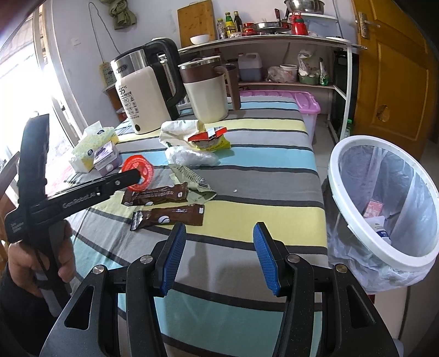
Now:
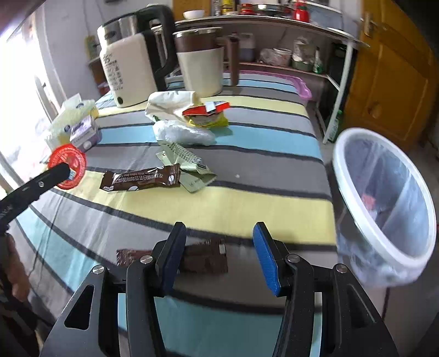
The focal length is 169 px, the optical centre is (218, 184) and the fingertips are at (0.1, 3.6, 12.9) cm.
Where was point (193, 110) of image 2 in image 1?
[197, 136]
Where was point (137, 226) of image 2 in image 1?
[151, 233]
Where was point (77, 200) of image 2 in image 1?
[101, 213]
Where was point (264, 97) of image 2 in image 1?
[265, 118]
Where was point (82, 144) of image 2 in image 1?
[105, 166]
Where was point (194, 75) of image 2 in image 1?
[200, 103]
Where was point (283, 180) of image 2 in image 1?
[276, 192]
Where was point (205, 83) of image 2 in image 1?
[211, 109]
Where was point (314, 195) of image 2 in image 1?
[305, 203]
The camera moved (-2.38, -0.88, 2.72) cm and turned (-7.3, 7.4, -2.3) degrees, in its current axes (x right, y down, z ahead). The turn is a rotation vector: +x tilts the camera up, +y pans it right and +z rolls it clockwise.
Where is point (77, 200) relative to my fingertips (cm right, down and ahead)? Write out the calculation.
Same point in image 1: (101, 213)
Lens distortion: too large to triangulate
Depth ≈ 16.2 cm
Right of the camera ≈ -18.3 cm
Down from the camera ≈ 2.1 cm
Offset = (right, down, depth) - fingertips = (-18.3, 2.1, 16.2) - (0.1, 3.6, 12.9) = (-18.4, -1.5, 3.3) cm
Between the fingers? no
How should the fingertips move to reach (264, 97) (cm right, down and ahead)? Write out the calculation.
Same point in image 1: (265, 118)
Lens distortion: noticeable, but triangulation still works here
With the camera's turn undone = (265, 118) rotated by (7.3, -7.4, 2.3) degrees = (247, 96)
Parallax in x = 247 - 264 = -17 px
Pixels from centre = 247 - 218 = 29 px
Depth = (focal length * move right - pixels from centre * move ahead) / parallax = (169 * (-2.38) - 29 * 2.72) / (-17) = (-402.22 - 78.88) / (-17) = -481.1 / (-17) = 28.3 cm
Right of the camera ≈ 8.8 cm
Down from the camera ≈ -16.6 cm
Offset = (right, down, depth) - fingertips = (8.8, -16.6, 28.3) - (0.1, 3.6, 12.9) = (8.7, -20.2, 15.4) cm
Between the fingers? no
